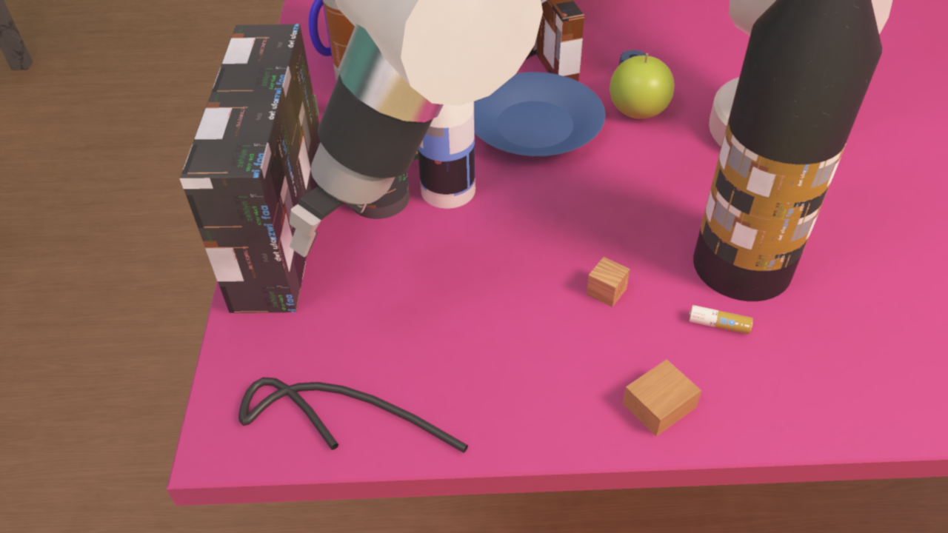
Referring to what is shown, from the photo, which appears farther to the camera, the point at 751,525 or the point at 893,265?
the point at 751,525

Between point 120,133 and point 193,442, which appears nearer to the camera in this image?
point 193,442

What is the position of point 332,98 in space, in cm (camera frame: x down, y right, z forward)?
(-11.2, -9.5, 55.2)

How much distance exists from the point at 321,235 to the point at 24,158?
1832 millimetres

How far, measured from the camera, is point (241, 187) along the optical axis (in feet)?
2.005

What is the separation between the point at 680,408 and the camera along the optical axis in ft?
2.043

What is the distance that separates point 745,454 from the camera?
0.617 metres

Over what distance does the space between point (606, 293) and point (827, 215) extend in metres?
0.250

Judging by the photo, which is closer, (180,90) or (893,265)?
(893,265)

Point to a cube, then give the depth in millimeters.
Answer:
[607,281], 702 millimeters

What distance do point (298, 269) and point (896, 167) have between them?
60.2cm

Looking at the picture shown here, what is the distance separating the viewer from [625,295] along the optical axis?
28.57 inches

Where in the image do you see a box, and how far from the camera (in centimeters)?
[561, 38], 89.0 centimeters

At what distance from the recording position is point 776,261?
0.681m

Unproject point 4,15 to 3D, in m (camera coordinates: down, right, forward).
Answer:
(-0.734, -1.370, 2.405)

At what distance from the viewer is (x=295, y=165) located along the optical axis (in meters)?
0.723

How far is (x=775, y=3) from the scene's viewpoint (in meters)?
0.572

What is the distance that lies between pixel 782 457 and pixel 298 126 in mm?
485

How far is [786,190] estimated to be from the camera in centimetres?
62.3
